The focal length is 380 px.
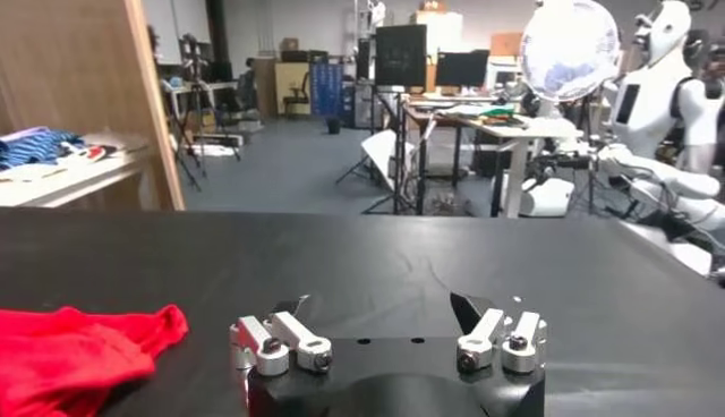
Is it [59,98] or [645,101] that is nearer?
[59,98]

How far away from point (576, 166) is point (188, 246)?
4.454 ft

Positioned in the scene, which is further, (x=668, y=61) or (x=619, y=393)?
(x=668, y=61)

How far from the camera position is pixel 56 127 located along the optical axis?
1376 millimetres

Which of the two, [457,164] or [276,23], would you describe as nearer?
[457,164]

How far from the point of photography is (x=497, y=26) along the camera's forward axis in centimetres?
638.0

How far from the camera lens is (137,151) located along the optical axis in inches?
45.41

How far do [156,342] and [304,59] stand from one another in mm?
7349

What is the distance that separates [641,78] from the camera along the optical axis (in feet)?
5.067

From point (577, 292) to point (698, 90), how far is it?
141.5 centimetres

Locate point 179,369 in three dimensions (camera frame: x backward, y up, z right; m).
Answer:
(-0.328, -0.138, -0.164)

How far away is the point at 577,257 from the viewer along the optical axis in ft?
1.708

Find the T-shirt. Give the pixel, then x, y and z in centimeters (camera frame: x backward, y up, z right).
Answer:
(79, 345), at (-31.6, -11.2, -24.3)

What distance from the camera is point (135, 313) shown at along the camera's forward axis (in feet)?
1.321

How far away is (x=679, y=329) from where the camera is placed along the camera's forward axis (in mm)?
380

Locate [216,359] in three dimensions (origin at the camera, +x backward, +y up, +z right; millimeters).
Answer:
(-339, -133, -136)

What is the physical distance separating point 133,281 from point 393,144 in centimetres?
310.8

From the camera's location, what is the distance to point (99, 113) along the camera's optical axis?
1378mm
